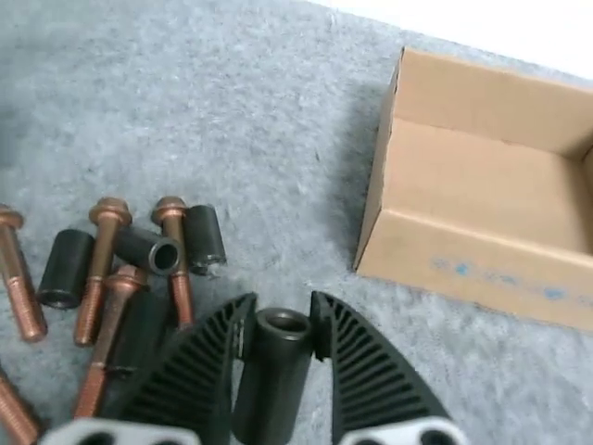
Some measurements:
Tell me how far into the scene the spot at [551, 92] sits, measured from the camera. ~0.280 m
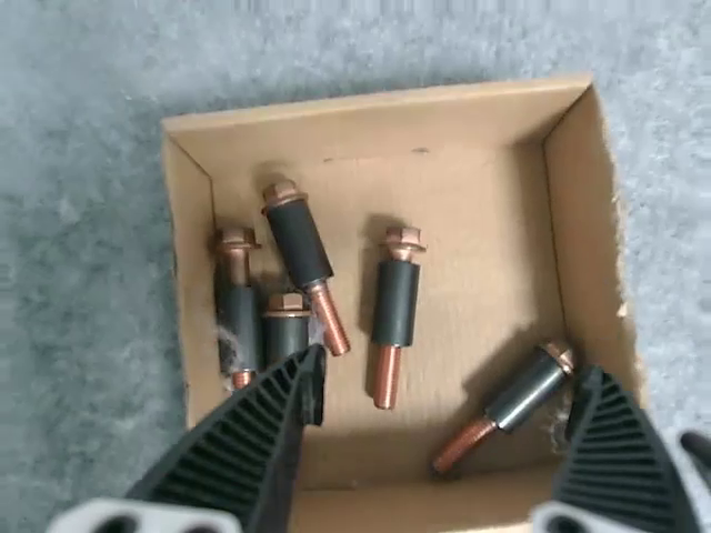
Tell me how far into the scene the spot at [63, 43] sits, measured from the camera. ~0.236 m
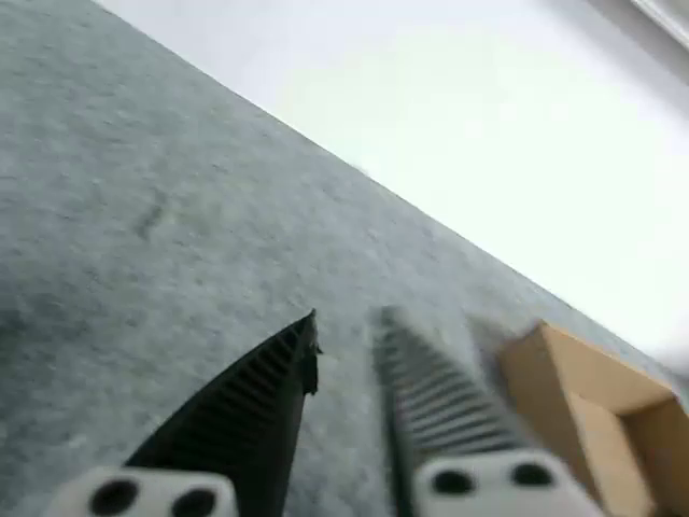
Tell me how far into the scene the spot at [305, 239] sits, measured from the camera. ~0.369 m
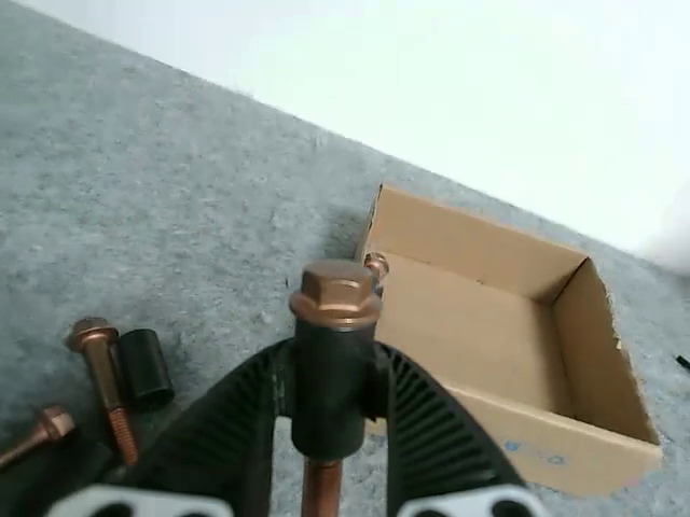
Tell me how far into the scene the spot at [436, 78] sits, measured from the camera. ~0.427 m
